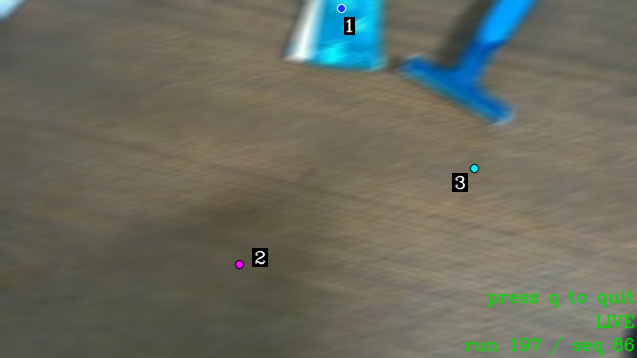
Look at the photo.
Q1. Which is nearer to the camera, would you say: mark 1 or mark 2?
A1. mark 2

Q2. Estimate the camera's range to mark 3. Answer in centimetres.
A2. 22.6 centimeters

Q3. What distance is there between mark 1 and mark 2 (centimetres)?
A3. 10.7 centimeters

